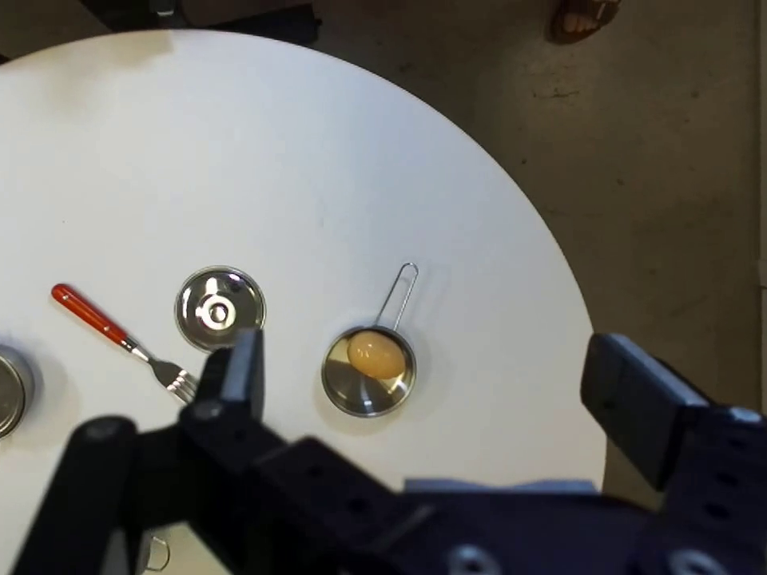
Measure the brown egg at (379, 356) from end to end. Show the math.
Physical size ≈ 6.2 cm
Opposite edges: (348, 341), (404, 369)
Size in the image = sqrt((404 - 348)^2 + (369 - 341)^2) = 63 px
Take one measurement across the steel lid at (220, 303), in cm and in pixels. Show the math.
Physical size ≈ 9.1 cm
Opposite edges: (179, 330), (254, 283)
Size in the image = sqrt((254 - 179)^2 + (330 - 283)^2) = 89 px
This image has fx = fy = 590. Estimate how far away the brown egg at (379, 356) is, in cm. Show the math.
Distance from the camera = focal length * physical size / size in the image = 590 * 6.2 / 63 = 58.1 cm
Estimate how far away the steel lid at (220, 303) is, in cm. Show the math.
Distance from the camera = focal length * physical size / size in the image = 590 * 9.1 / 89 = 60.3 cm
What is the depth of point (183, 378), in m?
0.612
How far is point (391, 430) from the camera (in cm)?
63.8
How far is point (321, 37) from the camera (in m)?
1.264
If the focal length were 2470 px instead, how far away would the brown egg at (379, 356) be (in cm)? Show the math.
Distance from the camera = focal length * physical size / size in the image = 2470 * 6.2 / 63 = 243.1 cm
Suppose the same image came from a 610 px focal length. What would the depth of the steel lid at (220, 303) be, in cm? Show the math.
Distance from the camera = focal length * physical size / size in the image = 610 * 9.1 / 89 = 62.4 cm
